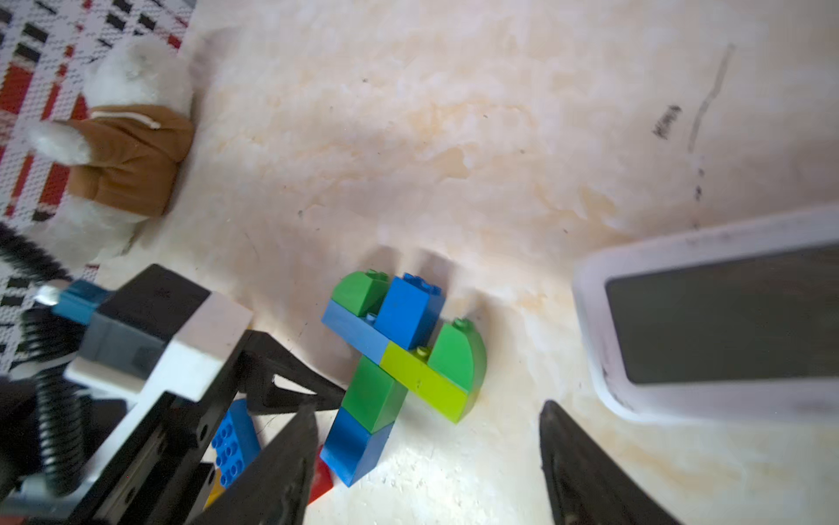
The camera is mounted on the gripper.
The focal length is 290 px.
- Tool tip moves 20cm along its heading. Still short of the blue brick at 409,314 afterwards?
- Nope.
- What side-to-side motion aligns the claw with the blue brick at 409,314? Round it.
- 1cm left.
